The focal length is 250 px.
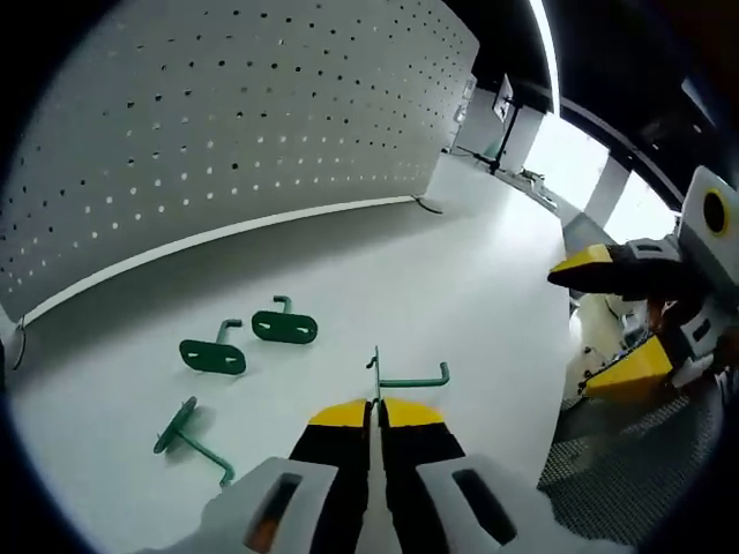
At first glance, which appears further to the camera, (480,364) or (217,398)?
(480,364)

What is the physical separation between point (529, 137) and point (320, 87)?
547.7 cm

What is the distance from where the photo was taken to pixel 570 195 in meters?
3.341

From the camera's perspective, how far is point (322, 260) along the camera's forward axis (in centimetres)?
23.8

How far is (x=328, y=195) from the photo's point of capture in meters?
0.302

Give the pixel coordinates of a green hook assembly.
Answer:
(413, 382)

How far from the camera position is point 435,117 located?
0.328 meters

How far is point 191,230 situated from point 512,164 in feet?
17.467

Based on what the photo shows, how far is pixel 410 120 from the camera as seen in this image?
30.0 cm

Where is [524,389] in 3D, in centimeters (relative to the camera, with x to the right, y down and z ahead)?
(14.1, 9.6, 17.8)

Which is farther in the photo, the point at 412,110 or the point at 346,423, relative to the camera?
the point at 412,110

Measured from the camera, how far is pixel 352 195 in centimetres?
33.1

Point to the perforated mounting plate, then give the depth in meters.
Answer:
[231, 127], 0.156 meters

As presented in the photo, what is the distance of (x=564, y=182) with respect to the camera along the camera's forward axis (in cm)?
337.7

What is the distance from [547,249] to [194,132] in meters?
0.746

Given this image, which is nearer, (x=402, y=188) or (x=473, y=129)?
(x=402, y=188)

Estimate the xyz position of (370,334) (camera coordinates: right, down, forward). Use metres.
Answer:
(-0.001, 0.038, 0.186)

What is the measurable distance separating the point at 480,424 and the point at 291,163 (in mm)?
299

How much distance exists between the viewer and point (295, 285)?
0.202 metres
